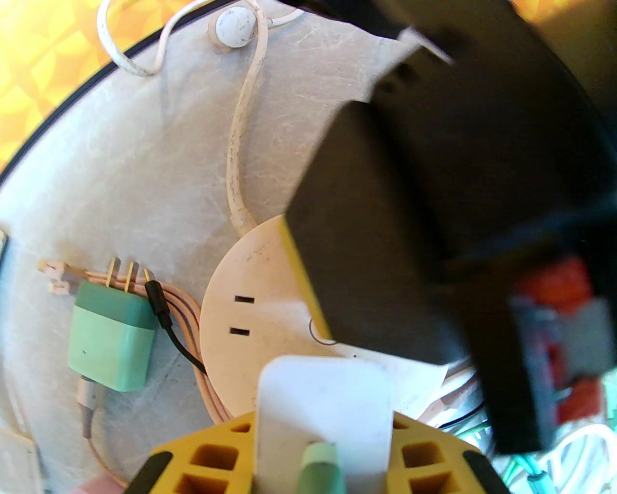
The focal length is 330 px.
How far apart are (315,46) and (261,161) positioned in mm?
119

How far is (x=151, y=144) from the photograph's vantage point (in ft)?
0.59

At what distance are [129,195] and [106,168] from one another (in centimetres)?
3.4

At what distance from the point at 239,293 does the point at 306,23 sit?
23.5 cm

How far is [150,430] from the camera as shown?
0.13 m

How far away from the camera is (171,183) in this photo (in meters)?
0.17

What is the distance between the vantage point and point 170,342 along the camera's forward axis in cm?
14.7

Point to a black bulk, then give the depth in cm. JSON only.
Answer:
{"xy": [385, 217], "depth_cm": 6.1}

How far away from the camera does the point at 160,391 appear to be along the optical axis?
5.49 inches

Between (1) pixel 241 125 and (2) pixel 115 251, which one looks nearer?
(2) pixel 115 251

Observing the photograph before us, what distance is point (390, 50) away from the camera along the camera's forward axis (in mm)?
210

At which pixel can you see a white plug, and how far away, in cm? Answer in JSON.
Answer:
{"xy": [323, 386], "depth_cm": 5.8}

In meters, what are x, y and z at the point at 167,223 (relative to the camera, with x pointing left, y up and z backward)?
(0.077, 0.020, -0.164)

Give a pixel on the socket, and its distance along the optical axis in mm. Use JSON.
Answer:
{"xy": [241, 308], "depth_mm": 122}

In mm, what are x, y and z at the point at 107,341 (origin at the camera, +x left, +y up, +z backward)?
(91, -37, -121)

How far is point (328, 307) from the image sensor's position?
81 mm

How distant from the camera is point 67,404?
5.20 inches

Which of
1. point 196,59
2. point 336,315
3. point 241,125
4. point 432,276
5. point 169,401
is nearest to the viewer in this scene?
point 432,276

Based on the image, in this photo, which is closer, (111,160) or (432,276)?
(432,276)

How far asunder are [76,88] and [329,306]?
0.31 meters
